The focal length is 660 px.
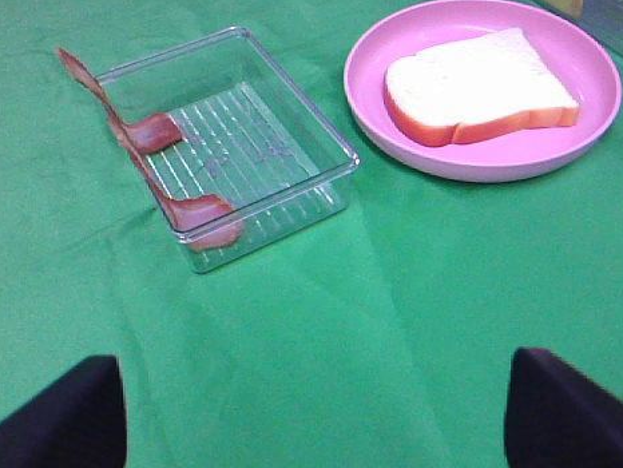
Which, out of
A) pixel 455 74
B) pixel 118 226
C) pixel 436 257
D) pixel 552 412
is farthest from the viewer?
pixel 455 74

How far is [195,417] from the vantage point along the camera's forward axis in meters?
0.382

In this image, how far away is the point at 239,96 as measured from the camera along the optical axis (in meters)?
0.565

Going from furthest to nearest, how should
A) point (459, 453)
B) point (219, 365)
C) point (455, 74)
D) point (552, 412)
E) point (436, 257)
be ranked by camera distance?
point (455, 74) > point (436, 257) > point (219, 365) > point (459, 453) > point (552, 412)

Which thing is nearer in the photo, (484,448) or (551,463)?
(551,463)

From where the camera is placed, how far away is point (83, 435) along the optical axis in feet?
0.330

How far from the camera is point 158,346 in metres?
0.413

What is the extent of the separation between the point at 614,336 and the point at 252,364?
0.219 metres

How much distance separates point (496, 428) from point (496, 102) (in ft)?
0.818

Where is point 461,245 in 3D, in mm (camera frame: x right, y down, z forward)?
(103, 8, 450)

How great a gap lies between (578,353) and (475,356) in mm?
60

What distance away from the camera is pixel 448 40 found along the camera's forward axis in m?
0.576

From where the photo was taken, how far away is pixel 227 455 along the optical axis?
0.367 m

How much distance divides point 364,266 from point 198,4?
36.6 centimetres

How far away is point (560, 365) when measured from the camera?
0.361 ft

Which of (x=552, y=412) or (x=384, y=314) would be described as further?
(x=384, y=314)

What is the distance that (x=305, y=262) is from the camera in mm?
448

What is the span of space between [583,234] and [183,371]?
27.9 centimetres

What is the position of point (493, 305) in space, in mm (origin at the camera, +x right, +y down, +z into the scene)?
(115, 45, 418)

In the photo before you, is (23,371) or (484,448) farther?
(23,371)

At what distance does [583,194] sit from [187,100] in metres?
0.324

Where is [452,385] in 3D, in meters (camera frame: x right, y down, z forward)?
(0.082, 0.088, 0.386)

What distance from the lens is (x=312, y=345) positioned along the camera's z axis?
1.336 ft
